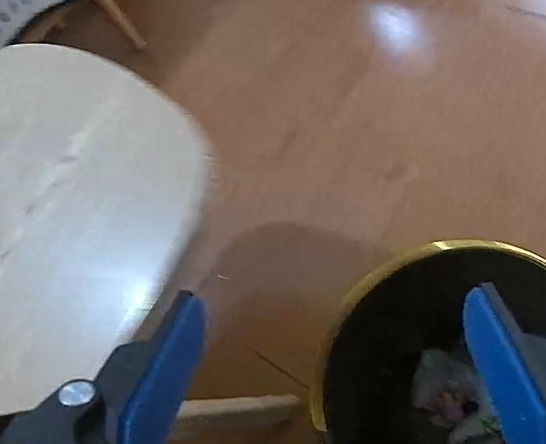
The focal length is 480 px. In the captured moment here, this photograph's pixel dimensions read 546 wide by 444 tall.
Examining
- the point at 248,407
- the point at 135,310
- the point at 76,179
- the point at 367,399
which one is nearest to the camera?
the point at 135,310

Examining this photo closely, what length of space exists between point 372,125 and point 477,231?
27.0cm

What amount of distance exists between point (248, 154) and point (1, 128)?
1.684ft

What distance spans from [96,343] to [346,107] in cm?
69.2

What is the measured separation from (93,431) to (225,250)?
72.1 cm

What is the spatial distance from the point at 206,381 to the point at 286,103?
1.735 ft

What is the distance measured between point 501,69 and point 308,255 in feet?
1.553

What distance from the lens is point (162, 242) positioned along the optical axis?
26.3 centimetres

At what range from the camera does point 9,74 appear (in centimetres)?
47.3

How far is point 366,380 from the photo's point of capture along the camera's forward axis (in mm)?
484

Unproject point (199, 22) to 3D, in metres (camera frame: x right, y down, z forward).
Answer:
(-0.206, -0.518, 1.168)

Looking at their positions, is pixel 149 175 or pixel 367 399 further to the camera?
pixel 367 399

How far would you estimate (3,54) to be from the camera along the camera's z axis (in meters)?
0.517

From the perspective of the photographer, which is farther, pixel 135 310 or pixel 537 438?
pixel 135 310

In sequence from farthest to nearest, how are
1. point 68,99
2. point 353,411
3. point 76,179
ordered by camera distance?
1. point 353,411
2. point 68,99
3. point 76,179

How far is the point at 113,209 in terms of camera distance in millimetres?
292

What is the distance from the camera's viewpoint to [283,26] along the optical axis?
40.21 inches

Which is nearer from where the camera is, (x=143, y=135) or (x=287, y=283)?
(x=143, y=135)

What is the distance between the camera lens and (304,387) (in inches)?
25.12

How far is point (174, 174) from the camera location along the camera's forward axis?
28.4cm

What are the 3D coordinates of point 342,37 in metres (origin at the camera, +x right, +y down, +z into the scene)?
(0.139, -0.385, 0.933)

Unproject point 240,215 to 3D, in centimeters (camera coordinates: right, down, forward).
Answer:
(-5.6, -1.1, 81.6)

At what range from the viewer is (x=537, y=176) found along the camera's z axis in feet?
2.081
